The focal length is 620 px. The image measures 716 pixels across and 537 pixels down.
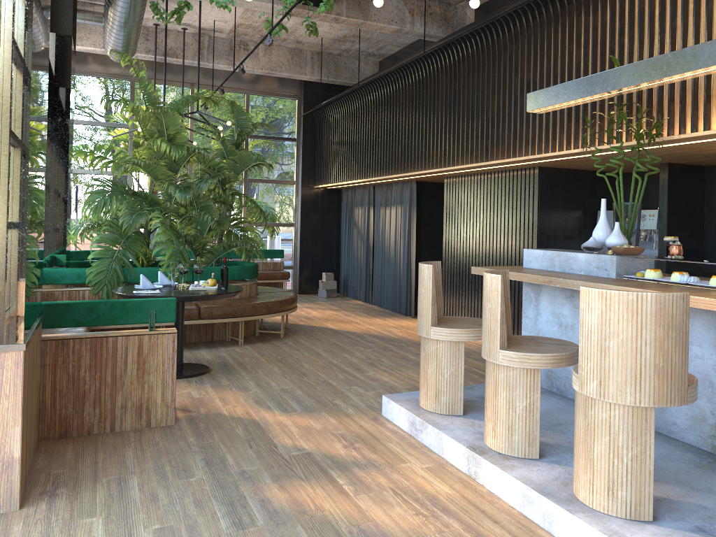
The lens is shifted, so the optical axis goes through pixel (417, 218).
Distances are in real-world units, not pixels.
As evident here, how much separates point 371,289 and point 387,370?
4.68m

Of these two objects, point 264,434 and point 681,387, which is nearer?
point 681,387

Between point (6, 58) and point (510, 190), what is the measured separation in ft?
17.0

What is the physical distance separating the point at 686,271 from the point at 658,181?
11.0 feet

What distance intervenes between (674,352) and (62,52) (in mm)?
6543

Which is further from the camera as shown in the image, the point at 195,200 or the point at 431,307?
the point at 195,200

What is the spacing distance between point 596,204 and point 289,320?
14.5 feet

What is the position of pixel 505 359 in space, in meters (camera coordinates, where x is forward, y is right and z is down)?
(3.32, 0.47, 0.75)

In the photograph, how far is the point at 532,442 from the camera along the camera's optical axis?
330 centimetres

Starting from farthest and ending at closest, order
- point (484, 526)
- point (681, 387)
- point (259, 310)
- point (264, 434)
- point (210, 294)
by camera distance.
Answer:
1. point (259, 310)
2. point (210, 294)
3. point (264, 434)
4. point (484, 526)
5. point (681, 387)

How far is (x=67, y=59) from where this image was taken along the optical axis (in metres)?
6.47

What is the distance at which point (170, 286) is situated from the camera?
5.78 meters

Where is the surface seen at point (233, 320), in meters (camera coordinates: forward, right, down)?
(6.70, -1.98, 1.10)

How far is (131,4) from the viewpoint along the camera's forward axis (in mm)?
6203

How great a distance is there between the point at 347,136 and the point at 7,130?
7645 mm

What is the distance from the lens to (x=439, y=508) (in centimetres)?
302

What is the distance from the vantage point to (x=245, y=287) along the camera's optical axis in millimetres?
7351

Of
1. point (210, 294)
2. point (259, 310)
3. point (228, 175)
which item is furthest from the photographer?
point (228, 175)

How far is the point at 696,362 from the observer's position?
356 cm

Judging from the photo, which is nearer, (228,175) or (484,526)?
(484,526)

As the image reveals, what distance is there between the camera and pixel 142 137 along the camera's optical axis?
286 inches

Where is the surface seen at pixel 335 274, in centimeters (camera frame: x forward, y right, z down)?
(1206, -158, 108)

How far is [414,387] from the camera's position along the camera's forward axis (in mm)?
5236
